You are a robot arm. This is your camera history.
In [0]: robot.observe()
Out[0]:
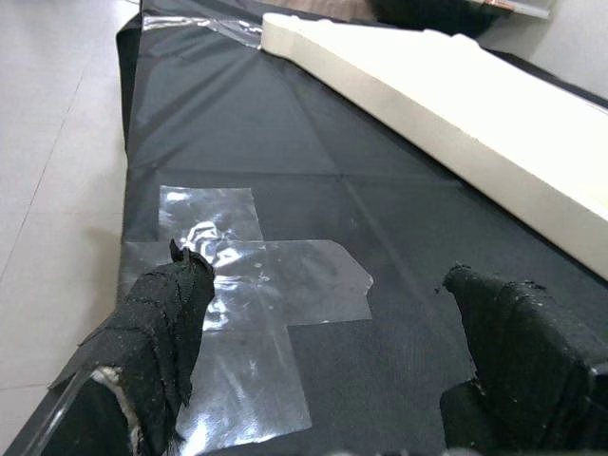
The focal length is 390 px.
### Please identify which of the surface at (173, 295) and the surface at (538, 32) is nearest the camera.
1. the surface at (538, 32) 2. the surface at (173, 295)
2

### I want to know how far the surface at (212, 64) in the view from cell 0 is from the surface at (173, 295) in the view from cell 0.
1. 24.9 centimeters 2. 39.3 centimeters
2

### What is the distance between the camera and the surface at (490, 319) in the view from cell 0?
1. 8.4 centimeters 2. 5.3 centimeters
1

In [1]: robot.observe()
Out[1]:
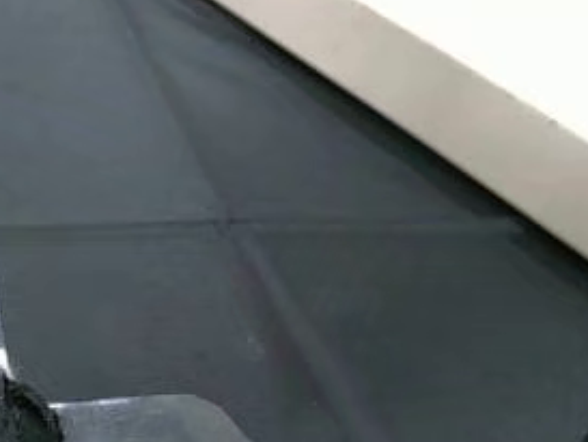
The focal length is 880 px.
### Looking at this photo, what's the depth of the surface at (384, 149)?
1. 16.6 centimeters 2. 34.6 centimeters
2

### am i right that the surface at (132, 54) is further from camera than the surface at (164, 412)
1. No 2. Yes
2

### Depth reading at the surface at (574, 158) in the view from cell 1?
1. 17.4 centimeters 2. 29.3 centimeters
2

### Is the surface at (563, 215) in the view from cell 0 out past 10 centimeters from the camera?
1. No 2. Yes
2

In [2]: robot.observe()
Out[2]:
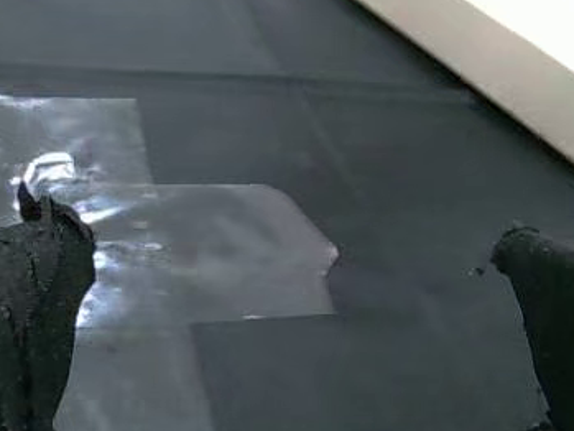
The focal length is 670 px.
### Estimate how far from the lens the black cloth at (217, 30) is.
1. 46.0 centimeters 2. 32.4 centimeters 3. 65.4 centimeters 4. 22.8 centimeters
2

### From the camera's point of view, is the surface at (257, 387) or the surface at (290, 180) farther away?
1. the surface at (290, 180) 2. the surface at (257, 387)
1

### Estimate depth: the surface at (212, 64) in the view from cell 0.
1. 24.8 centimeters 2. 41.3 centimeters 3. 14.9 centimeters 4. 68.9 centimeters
2

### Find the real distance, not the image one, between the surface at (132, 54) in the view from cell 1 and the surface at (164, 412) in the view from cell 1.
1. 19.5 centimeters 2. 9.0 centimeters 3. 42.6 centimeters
1

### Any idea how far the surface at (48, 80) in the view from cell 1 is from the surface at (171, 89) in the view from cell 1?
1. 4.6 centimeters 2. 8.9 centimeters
1

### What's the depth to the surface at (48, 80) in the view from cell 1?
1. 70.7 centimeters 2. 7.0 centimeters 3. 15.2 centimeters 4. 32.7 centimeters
4

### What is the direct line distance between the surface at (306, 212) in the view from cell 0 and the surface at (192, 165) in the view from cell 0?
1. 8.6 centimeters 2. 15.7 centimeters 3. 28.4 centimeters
1

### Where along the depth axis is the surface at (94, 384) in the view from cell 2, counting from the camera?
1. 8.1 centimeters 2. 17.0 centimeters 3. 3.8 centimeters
2

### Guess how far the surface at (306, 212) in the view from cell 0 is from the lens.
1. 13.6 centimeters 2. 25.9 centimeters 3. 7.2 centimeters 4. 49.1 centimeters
2

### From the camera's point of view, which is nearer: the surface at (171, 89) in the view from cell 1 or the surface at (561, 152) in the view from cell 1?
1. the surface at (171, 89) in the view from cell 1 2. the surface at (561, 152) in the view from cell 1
2

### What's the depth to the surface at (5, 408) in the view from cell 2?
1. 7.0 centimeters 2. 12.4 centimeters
1

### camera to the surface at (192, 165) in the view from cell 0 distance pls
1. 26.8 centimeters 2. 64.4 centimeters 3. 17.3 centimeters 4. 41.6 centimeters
1

